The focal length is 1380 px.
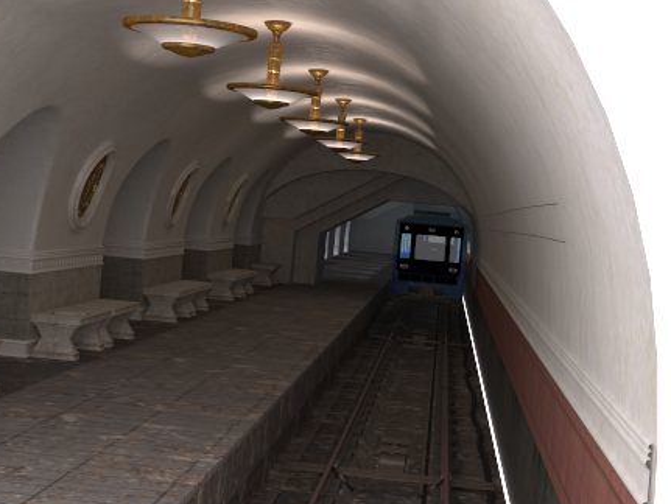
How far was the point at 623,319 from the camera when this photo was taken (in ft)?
20.2

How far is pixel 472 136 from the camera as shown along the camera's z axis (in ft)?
51.8

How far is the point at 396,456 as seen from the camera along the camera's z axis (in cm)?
1674

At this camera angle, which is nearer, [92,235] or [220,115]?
[92,235]

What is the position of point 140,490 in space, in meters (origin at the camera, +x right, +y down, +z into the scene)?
(-1.32, 1.62, 9.39)

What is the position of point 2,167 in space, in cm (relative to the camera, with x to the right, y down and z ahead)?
(-383, -98, 1578)

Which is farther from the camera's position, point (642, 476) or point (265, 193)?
point (265, 193)

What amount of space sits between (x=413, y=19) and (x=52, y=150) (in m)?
6.21

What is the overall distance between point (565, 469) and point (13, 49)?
20.7 feet

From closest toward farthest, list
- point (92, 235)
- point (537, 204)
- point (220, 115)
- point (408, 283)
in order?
point (537, 204), point (92, 235), point (220, 115), point (408, 283)

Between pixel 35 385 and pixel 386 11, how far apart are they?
5.40 m

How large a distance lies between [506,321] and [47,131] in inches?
243

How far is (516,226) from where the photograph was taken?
14523mm

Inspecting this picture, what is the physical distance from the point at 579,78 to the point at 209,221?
22.7m

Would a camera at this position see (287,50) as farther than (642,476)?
Yes

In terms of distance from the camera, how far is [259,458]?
13.3 m

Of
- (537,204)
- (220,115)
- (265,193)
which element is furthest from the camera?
(265,193)

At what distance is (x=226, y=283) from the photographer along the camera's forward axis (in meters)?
28.0

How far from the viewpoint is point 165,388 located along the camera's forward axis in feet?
47.5

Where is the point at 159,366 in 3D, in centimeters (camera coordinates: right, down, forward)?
(-208, 135, 1628)

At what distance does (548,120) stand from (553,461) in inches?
120

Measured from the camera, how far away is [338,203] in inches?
1414

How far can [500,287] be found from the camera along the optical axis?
19.2 metres
